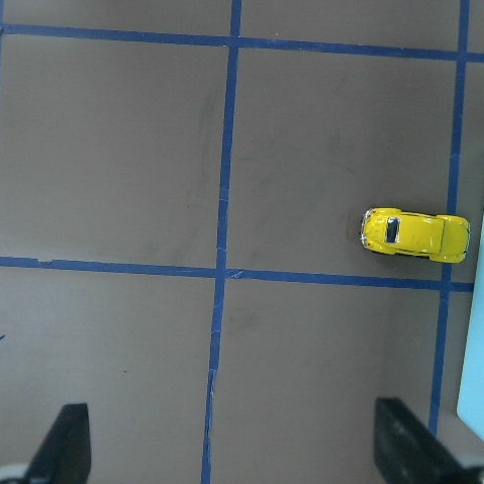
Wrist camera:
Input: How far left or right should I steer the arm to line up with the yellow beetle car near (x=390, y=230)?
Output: 17.9 cm right
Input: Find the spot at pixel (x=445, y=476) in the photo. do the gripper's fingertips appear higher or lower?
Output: Higher
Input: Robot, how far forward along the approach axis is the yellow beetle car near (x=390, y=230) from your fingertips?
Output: Around 30.2 cm
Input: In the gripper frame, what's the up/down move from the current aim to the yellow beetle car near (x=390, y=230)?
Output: 4.1 cm up
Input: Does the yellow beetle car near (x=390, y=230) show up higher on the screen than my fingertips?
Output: Yes
